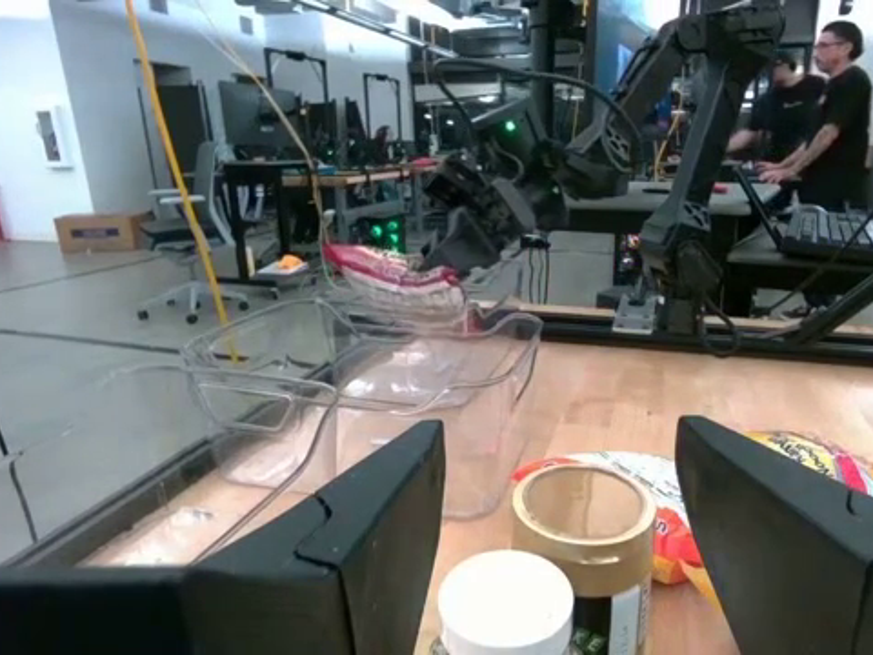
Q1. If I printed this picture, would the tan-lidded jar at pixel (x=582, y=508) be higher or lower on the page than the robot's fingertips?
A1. In the picture, the tan-lidded jar at pixel (x=582, y=508) appears lower than the robot's fingertips.

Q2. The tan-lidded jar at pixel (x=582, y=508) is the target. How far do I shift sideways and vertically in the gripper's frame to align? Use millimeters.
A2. Go 24 millimeters to the right and 100 millimeters down.

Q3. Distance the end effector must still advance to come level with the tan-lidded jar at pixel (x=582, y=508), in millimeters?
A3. About 114 millimeters, forward only.

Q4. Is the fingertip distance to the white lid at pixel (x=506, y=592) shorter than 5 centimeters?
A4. Nope.

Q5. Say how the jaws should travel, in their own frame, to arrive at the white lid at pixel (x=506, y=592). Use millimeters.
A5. The TCP reaches the white lid at pixel (x=506, y=592) after a tool-frame translation of 9 millimeters to the left, 90 millimeters down and 55 millimeters forward.

